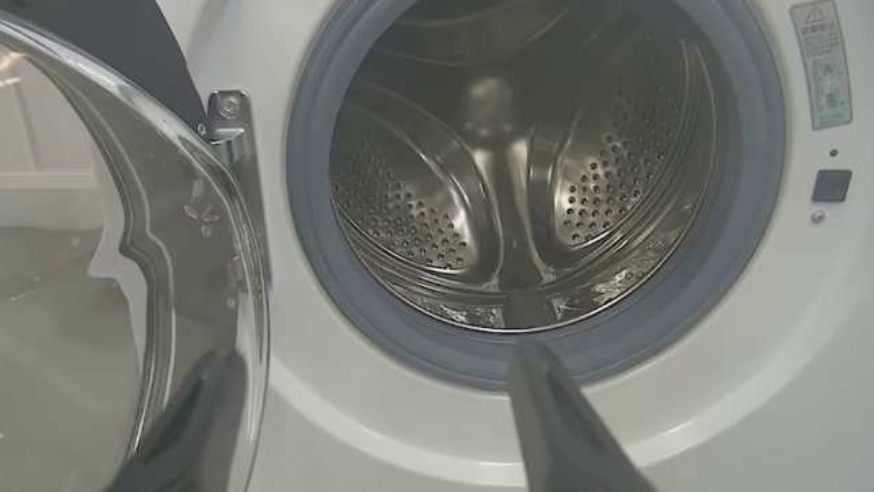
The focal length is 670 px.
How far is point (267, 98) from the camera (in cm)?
42.6
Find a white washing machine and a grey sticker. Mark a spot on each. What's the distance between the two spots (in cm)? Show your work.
White washing machine: at (595, 21), depth ~ 41.5 cm
Grey sticker: at (812, 14), depth ~ 39.6 cm
Gap across the image ~ 12.5 cm
Depth gap = 41.5 - 39.6 = 1.9 cm
Total distance = sqrt(gap across the image**2 + depth gap**2) = sqrt(12.5**2 + 1.9**2) = 12.6 cm
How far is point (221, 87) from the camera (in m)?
0.421
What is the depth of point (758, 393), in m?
0.489
